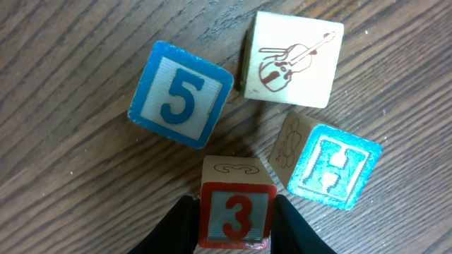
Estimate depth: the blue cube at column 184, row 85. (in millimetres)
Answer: approximately 79 millimetres
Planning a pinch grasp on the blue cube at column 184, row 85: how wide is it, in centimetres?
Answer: approximately 2.9 centimetres
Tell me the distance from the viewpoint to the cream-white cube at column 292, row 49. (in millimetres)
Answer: approximately 78 millimetres
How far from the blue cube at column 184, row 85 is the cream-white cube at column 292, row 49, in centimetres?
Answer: approximately 3.9 centimetres
